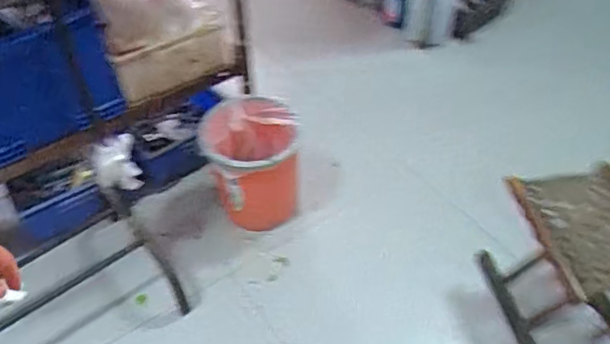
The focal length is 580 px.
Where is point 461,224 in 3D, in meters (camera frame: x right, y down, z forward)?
(0.419, 0.139, 1.554)

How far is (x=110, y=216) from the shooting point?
4.558 ft

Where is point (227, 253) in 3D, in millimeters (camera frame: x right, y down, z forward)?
(-194, 204, 1441)

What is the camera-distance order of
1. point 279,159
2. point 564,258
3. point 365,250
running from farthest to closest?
point 365,250 > point 279,159 > point 564,258

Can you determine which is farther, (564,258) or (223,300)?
(223,300)

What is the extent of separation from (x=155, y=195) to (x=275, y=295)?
1.481 ft

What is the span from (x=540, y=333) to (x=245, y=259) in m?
0.699

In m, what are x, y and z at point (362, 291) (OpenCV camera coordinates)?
(0.137, 0.286, 1.379)

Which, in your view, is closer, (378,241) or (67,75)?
(67,75)

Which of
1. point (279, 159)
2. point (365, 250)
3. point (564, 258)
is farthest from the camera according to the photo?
point (365, 250)

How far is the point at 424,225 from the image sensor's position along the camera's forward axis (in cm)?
154.2

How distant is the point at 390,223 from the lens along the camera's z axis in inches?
60.13

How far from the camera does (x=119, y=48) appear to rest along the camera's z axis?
127.4cm

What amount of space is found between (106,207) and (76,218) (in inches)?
3.07

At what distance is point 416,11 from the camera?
2225mm

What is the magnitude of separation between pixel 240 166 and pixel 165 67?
12.10 inches

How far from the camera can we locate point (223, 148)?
4.853 feet

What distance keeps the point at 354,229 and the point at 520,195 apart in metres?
0.439

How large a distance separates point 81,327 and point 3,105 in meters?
0.519

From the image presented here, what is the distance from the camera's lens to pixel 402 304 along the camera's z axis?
4.479ft

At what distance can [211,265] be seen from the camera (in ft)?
4.663

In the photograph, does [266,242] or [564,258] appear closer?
[564,258]

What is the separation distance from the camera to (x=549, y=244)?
116.3 cm
